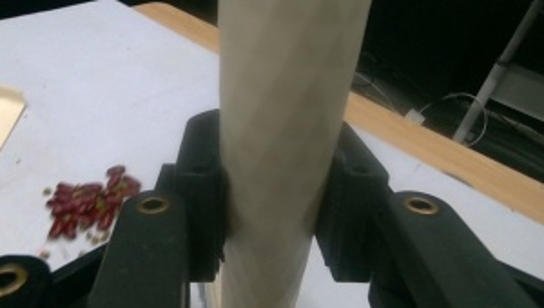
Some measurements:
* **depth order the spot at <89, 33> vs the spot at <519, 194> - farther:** The spot at <89, 33>.
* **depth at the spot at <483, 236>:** 12.9 inches.
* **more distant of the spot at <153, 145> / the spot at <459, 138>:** The spot at <459, 138>.
